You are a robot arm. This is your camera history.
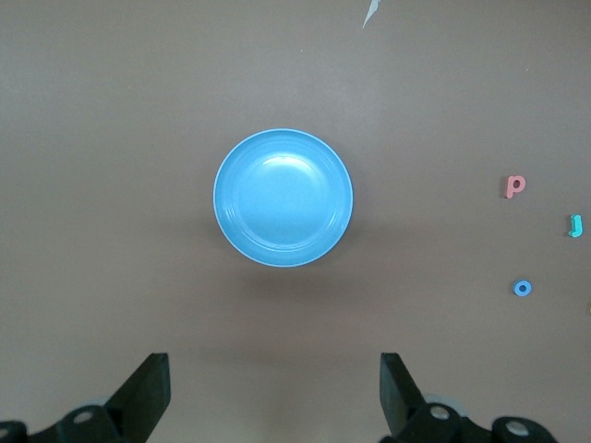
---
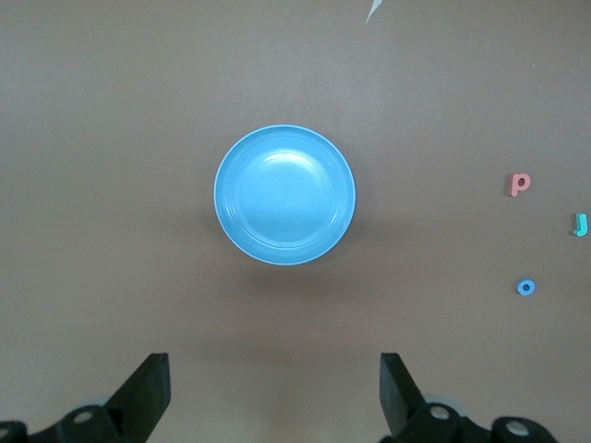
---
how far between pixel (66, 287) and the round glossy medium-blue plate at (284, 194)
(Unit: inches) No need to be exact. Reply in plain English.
About 15 inches, straight-line.
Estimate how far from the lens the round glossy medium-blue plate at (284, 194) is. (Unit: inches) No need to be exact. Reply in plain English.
Somewhere near 20 inches.
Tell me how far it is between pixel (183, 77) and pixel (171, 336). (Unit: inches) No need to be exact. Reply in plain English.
Around 16 inches.
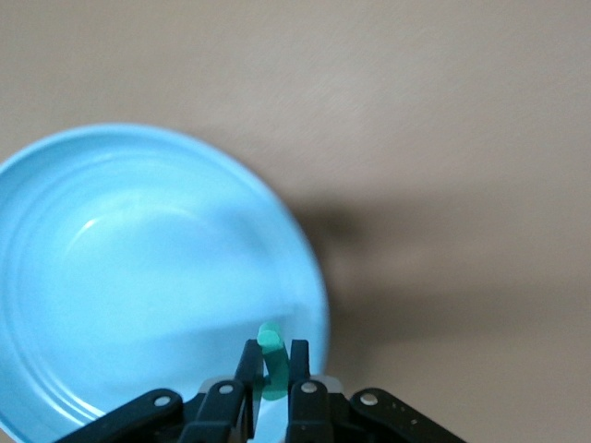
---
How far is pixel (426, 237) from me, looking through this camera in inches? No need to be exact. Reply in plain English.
Around 8 inches.
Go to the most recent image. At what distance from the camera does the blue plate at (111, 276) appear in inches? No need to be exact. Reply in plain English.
About 8 inches from the camera.
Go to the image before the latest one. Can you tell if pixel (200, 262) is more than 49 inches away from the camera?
no
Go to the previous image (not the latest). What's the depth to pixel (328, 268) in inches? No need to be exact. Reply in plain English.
21 inches, roughly.
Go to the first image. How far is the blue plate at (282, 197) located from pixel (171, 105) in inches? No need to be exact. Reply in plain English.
Around 8 inches.
